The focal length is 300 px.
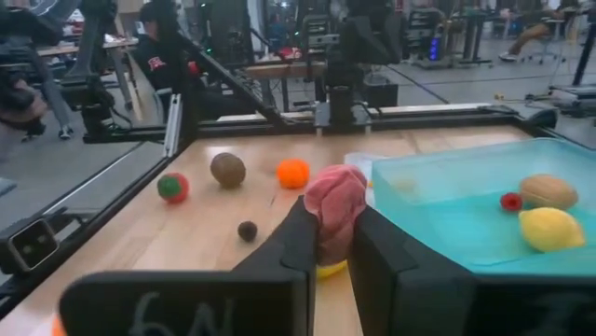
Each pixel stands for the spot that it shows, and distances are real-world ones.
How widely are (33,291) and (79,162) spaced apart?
3.141m

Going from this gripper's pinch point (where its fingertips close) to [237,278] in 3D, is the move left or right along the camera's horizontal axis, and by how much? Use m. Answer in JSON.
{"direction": "left", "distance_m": 0.017}

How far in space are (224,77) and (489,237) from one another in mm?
563

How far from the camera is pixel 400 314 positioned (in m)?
0.059

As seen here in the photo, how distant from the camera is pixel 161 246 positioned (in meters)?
0.361

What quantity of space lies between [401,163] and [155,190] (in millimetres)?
386

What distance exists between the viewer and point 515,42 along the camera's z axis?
4.370 meters

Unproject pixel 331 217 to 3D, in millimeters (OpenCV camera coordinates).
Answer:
(10, 15, 87)

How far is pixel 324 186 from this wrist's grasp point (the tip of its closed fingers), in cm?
2.4

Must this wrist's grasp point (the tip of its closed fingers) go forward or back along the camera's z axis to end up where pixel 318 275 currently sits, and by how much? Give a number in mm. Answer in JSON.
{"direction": "forward", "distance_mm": 181}

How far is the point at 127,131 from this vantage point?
75.1 centimetres

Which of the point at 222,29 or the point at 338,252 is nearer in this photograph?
the point at 338,252

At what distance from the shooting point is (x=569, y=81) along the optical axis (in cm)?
334.6

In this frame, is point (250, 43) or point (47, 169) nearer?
point (250, 43)

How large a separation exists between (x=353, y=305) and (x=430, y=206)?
0.191 metres

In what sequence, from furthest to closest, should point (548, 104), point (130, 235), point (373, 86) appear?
point (548, 104) → point (373, 86) → point (130, 235)

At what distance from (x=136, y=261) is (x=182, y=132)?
0.410 metres

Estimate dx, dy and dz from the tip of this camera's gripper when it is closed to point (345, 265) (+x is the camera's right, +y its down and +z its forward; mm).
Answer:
(38, 84, 197)

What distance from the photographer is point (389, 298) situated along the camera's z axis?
0.210 ft

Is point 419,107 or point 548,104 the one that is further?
point 548,104

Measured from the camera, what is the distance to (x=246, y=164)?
0.565 meters

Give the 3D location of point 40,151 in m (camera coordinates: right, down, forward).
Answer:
(-2.811, -0.142, 3.261)

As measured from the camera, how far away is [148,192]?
19.35 inches

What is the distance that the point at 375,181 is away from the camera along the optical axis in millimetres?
353

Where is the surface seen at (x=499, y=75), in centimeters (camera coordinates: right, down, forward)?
(276.6, -122.1, 407.1)

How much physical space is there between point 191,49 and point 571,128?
10.642 ft

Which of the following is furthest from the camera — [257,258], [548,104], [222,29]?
[548,104]
